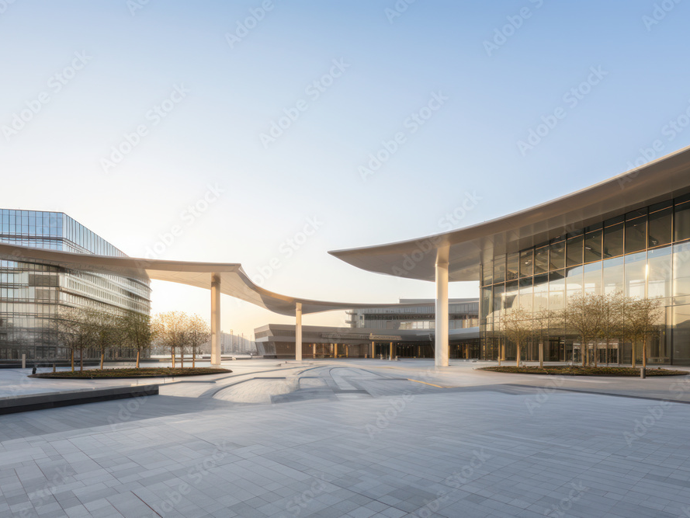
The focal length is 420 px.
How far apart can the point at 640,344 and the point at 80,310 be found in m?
39.6

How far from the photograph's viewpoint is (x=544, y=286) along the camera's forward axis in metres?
32.7

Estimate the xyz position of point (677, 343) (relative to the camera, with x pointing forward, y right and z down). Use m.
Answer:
(23.23, 18.33, 4.67)

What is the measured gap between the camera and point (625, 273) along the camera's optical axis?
26271 millimetres

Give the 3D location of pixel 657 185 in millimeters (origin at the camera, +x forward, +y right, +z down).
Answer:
(21615, 16048, -3737)

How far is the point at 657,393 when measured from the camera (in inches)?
575

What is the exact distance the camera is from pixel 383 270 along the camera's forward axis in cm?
4271

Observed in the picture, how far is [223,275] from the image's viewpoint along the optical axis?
126ft

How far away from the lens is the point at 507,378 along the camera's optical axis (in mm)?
22503

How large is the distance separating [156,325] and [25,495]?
1036 inches

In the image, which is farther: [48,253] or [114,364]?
[114,364]

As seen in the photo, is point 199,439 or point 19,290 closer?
point 199,439

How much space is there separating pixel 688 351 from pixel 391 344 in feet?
186

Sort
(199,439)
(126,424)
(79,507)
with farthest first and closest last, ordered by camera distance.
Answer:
(126,424)
(199,439)
(79,507)

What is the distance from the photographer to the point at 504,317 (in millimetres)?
34677

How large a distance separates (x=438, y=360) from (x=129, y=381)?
22.7m

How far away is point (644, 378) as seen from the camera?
20.6 m

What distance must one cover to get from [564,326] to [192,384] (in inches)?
978

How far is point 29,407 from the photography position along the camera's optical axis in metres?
11.9

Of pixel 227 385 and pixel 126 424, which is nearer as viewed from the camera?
pixel 126 424

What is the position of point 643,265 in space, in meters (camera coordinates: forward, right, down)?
(25.17, 17.85, 0.38)

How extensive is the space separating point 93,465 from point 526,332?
91.1 ft

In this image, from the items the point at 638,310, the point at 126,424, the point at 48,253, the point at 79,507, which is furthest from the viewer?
the point at 48,253
